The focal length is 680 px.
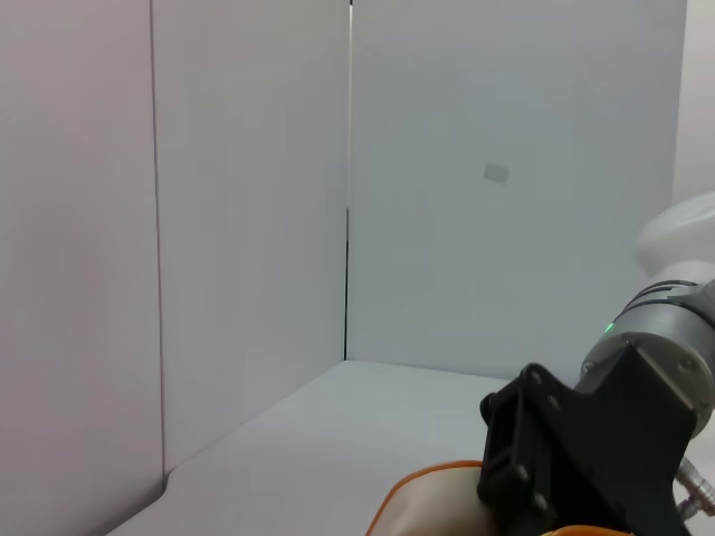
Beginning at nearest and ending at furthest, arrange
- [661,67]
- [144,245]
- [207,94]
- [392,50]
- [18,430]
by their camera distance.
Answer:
[18,430] → [144,245] → [207,94] → [661,67] → [392,50]

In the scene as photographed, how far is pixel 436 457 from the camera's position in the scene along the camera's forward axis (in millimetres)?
656

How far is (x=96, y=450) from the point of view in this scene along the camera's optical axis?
0.52m

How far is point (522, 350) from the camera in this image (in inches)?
34.98

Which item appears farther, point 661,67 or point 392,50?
point 392,50

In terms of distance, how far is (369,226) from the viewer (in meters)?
0.95

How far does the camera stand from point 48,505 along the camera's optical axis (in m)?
0.48

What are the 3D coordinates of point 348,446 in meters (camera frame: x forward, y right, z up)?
(0.677, -0.002, -0.174)

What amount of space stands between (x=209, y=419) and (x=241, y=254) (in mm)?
168

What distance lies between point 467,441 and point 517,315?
0.24 meters

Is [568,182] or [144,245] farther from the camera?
[568,182]

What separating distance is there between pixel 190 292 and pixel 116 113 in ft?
0.58

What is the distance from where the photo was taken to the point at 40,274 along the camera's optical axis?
45.9 centimetres

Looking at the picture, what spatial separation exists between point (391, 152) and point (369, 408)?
35.1cm

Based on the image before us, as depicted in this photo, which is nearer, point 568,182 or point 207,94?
point 207,94

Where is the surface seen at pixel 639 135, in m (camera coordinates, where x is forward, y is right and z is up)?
(0.807, 0.340, 0.159)

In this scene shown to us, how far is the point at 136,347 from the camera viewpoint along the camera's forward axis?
21.86 inches

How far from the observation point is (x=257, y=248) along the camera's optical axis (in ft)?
2.40

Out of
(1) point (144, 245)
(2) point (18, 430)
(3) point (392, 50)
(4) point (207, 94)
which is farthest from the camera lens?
(3) point (392, 50)

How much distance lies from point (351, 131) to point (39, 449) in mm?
609

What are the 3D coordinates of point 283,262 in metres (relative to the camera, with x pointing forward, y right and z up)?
(0.789, -0.078, 0.009)

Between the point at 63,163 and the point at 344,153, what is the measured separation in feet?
1.67

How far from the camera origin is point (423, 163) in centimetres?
90.9
